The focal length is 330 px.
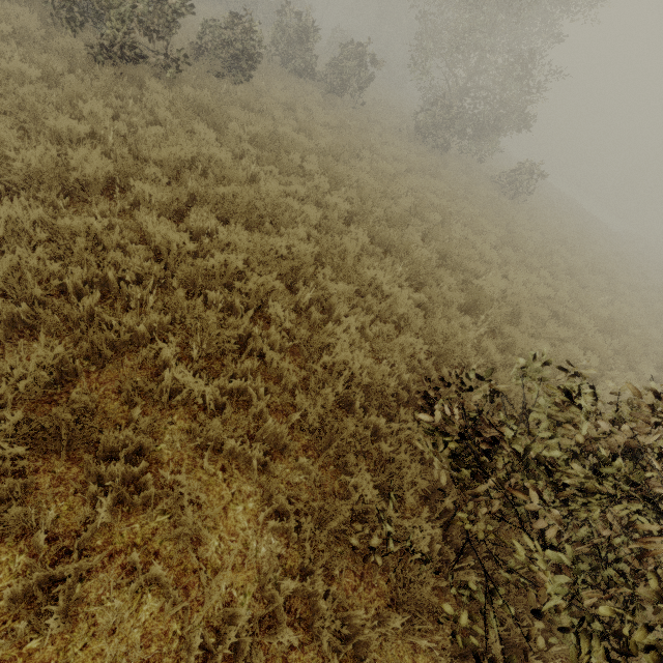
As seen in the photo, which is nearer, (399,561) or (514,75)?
(399,561)

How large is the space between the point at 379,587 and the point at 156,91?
10603mm

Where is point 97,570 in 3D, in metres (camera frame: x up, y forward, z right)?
(-1.79, 2.48, -1.75)

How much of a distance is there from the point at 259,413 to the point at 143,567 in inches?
62.5

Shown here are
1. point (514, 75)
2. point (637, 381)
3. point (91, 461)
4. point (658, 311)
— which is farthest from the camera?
point (514, 75)

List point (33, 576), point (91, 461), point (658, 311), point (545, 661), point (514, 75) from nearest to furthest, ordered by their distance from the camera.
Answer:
point (33, 576) < point (91, 461) < point (545, 661) < point (658, 311) < point (514, 75)

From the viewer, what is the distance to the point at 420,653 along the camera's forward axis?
116 inches

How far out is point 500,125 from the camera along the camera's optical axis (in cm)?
2216

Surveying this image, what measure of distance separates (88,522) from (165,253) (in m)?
3.30

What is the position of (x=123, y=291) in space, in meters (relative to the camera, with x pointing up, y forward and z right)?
(0.49, 4.06, -2.54)

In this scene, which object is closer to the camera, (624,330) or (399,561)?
(399,561)

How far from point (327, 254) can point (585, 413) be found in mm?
4701

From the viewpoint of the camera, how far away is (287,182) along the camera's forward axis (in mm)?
8078

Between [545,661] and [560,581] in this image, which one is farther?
[545,661]

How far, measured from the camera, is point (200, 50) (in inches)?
456

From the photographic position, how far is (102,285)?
4102 mm

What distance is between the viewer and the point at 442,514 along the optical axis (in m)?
3.87

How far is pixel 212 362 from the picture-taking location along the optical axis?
13.5ft

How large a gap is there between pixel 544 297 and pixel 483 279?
274 centimetres

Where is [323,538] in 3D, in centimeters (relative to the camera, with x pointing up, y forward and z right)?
(-176, 282, -7)

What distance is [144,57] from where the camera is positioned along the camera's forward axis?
8.35m

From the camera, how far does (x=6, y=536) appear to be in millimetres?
2389

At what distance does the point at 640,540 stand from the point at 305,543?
2347 mm
